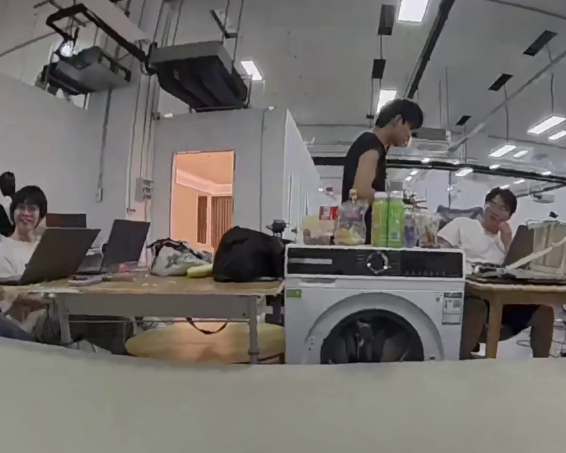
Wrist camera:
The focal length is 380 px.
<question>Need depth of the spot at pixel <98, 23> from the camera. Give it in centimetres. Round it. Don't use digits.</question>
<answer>four hundred fourteen centimetres</answer>
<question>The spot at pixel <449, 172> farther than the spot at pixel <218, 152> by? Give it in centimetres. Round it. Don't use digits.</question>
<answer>one hundred fifty-three centimetres</answer>
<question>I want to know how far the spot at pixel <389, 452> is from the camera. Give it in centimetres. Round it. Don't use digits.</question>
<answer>forty-three centimetres</answer>
